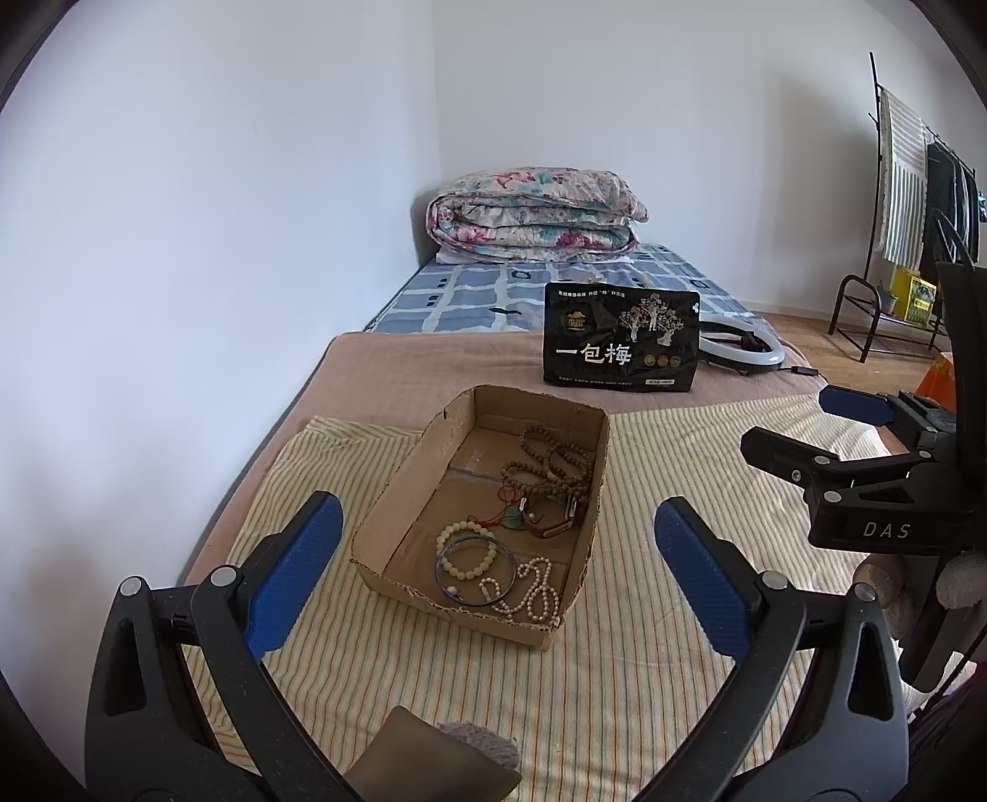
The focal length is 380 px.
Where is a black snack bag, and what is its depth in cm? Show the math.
Pixel: (620, 340)
Edge pixels: (616, 390), (624, 287)
Size in the image = √((624 − 616)² + (390 − 287)²) = 103 px
Actual size ≈ 15.1 cm
Distance = focal length × actual size ÷ size in the image = 380 × 15.1 ÷ 103 = 55.7 cm
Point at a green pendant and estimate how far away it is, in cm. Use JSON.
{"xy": [512, 519], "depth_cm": 35.3}
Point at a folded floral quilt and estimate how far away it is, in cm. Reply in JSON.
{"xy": [531, 213], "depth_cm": 115.6}
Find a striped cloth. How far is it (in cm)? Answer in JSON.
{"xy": [648, 617], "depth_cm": 25.8}
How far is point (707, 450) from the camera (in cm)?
42.2
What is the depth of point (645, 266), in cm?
123.3
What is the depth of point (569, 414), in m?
0.425
